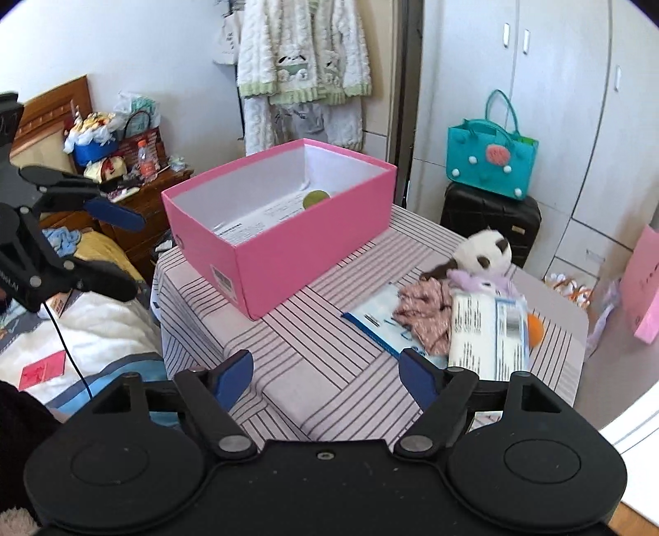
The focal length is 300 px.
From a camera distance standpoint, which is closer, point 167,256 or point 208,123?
point 167,256

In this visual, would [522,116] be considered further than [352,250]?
Yes

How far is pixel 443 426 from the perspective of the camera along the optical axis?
61 millimetres

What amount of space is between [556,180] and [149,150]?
5.193ft

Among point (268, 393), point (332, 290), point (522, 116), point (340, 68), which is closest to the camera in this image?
point (268, 393)

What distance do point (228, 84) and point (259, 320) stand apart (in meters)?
1.548

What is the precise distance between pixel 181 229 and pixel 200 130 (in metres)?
1.343

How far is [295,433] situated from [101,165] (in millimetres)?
1258

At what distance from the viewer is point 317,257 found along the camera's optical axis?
0.385 meters

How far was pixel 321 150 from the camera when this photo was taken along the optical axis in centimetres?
50.9

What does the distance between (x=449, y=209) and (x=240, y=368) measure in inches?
40.24

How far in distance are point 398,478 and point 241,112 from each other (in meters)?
1.804

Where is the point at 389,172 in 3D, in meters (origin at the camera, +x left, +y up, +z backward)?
(-0.094, 0.165, -0.415)

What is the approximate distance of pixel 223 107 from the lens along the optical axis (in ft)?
4.580

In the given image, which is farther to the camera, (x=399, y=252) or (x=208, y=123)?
(x=208, y=123)

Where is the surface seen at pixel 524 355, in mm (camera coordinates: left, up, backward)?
(-215, -74, -274)

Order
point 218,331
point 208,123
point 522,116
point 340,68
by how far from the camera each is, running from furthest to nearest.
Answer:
point 208,123 → point 340,68 → point 522,116 → point 218,331

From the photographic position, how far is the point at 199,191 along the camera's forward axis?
421 mm

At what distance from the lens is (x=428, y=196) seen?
1.230 meters

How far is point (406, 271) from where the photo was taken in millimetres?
422

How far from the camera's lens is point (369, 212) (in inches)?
16.78

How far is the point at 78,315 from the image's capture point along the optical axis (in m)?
0.636

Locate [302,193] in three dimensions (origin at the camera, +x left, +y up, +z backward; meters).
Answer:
(0.044, 0.179, -0.576)
